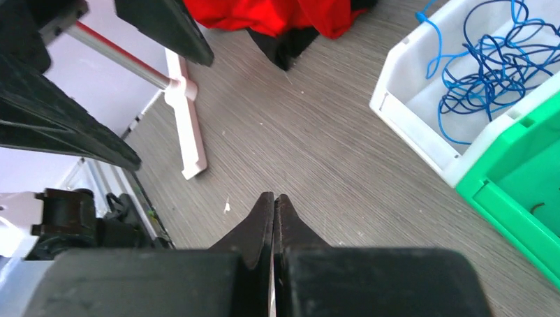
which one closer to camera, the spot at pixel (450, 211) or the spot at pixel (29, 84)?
The spot at pixel (29, 84)

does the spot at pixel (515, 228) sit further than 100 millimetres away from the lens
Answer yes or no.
Yes

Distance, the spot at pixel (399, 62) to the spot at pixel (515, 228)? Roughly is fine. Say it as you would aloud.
One hundred sixty-seven millimetres

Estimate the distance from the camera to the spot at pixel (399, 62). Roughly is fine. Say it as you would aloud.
Two hundred eighty-three millimetres

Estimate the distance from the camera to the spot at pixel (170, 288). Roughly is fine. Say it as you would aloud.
Thirty-one millimetres

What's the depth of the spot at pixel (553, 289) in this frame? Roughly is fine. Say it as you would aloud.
Two hundred twenty-six millimetres

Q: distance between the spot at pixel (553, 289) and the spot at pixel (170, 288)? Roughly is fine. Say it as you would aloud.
Three hundred five millimetres

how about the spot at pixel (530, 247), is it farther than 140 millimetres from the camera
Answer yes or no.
Yes

